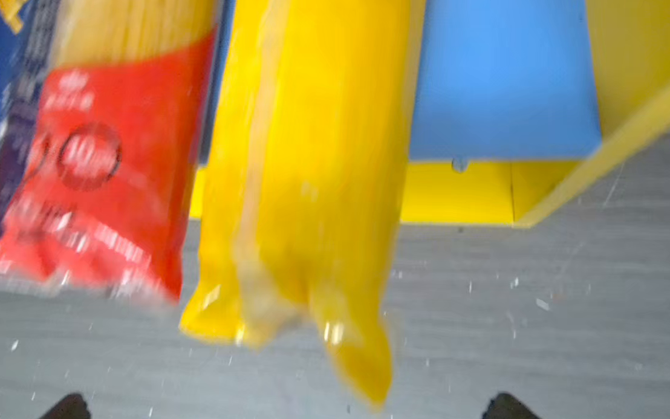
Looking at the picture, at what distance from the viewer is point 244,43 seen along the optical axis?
0.133 metres

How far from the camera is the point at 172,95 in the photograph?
149 mm

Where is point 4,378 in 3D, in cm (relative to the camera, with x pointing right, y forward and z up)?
(-28.7, 33.2, -13.7)

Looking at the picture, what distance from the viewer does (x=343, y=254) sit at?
0.384ft

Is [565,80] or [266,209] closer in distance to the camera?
[266,209]

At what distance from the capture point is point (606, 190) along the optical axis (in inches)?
10.61

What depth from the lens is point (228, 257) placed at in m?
0.122

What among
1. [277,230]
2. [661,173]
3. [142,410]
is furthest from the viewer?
[142,410]

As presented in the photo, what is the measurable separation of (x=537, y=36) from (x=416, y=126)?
0.170ft

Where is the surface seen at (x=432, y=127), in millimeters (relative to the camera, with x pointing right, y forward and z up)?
(35, 154, 29)

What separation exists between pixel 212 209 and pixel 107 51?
0.075m

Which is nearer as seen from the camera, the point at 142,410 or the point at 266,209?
the point at 266,209

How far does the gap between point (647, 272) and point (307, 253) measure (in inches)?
9.24

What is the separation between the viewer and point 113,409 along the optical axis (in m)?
0.306

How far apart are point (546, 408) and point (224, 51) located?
0.254m

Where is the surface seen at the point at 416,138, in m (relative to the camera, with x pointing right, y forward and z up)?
(0.029, 0.154, 0.025)

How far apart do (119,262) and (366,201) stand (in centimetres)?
8.7

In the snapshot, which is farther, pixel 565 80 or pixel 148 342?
pixel 148 342

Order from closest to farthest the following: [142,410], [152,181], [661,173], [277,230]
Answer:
[277,230]
[152,181]
[661,173]
[142,410]

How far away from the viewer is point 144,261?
13.6cm

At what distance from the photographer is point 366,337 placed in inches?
4.64

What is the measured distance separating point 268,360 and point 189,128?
0.188m

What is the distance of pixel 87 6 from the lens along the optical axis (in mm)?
150
